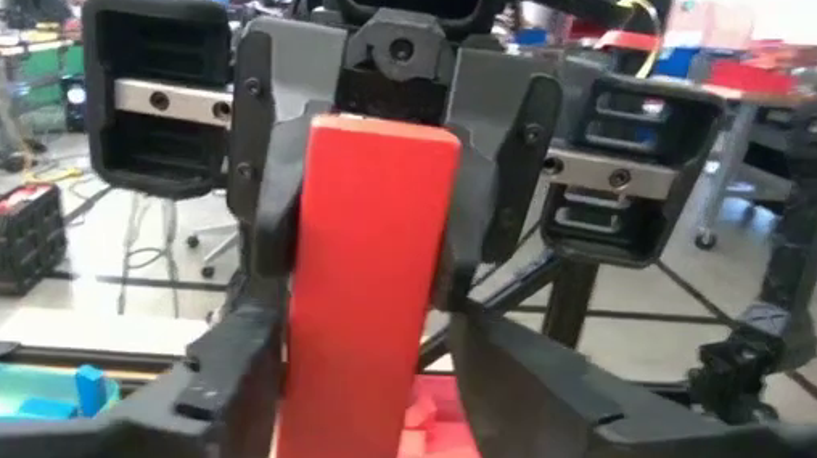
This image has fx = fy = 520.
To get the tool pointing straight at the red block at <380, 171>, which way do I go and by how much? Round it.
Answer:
Left 0 centimetres / up 3 centimetres
